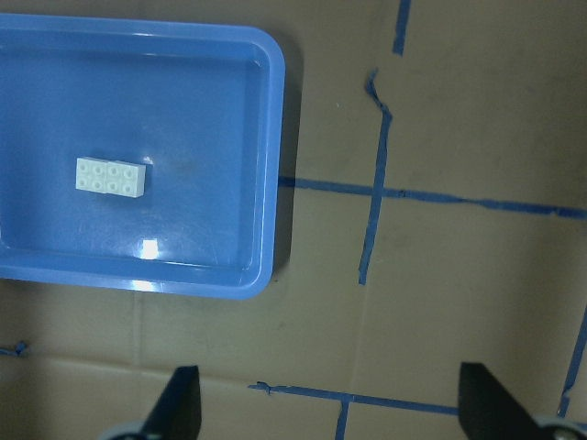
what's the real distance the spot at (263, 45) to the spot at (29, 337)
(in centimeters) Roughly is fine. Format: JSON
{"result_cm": 43}

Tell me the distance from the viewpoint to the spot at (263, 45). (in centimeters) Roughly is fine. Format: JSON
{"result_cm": 38}

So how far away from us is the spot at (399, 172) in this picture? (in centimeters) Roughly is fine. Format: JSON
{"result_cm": 43}

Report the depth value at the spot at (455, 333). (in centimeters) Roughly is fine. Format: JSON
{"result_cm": 46}

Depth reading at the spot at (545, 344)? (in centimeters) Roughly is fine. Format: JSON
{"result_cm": 45}

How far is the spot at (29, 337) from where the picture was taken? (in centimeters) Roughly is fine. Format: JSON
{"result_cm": 50}

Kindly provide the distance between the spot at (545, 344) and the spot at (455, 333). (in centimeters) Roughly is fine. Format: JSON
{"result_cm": 9}

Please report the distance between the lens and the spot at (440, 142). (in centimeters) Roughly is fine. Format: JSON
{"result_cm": 42}

